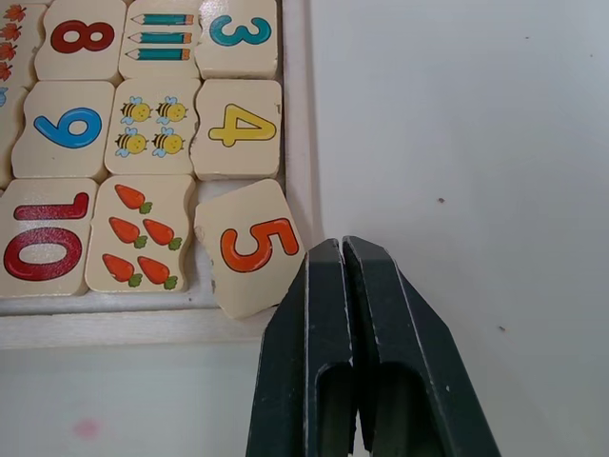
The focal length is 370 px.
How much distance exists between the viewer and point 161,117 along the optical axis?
4.74 inches

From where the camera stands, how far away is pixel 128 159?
0.115 meters

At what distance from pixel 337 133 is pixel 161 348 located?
0.084 metres

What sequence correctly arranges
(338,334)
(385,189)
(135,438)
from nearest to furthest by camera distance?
1. (338,334)
2. (135,438)
3. (385,189)

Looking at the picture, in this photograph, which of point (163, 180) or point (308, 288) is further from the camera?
point (163, 180)

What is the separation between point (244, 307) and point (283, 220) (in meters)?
0.027

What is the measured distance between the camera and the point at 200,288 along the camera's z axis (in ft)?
0.351

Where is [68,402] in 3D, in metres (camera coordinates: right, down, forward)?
(-0.063, 0.047, 0.098)

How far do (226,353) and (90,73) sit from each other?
10.3 centimetres

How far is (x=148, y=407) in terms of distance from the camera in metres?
0.099

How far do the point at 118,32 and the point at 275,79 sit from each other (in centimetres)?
5.9

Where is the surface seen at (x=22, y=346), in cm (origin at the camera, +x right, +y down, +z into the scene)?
(-7.6, 3.2, 10.0)

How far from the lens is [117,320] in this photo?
0.101m

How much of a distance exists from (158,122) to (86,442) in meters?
0.094

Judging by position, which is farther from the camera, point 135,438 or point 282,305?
point 135,438

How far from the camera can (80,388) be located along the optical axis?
0.099 meters

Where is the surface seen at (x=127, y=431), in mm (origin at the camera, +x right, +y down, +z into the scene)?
(-47, 54, 97)

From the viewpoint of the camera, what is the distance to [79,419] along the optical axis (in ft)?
0.320

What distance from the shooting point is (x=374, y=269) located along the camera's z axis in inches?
3.08

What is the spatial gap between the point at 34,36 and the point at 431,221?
151 millimetres

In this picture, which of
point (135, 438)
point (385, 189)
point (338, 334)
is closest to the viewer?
point (338, 334)

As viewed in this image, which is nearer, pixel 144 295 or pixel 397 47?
pixel 144 295

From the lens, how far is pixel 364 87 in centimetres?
13.0
